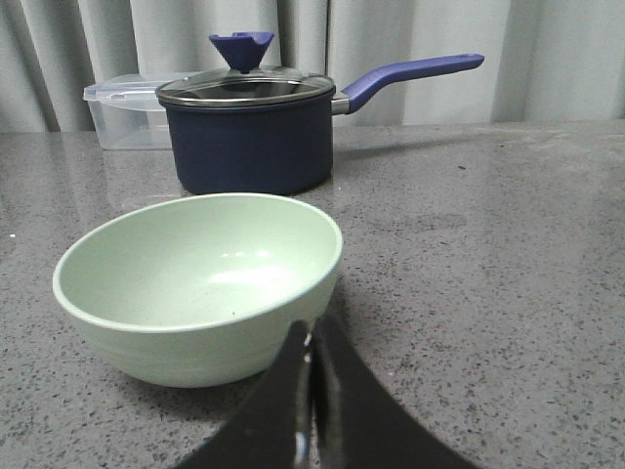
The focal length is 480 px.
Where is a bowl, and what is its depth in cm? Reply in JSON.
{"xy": [186, 290], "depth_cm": 28.9}
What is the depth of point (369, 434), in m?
0.067
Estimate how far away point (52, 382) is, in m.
0.234
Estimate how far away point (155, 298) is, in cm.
27.8
